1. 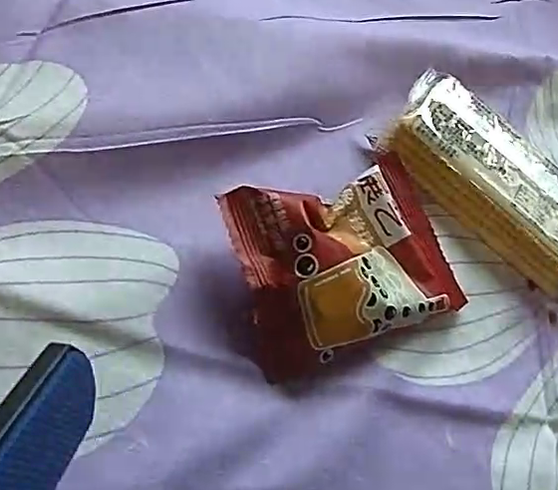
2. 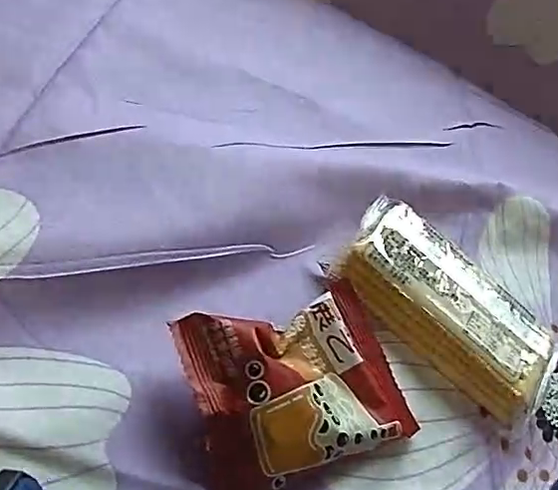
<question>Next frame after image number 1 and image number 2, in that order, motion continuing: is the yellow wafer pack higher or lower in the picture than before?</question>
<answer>lower</answer>
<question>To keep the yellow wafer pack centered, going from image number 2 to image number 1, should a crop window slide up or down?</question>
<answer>up</answer>
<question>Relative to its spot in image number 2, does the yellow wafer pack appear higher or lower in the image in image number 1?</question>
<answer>higher</answer>
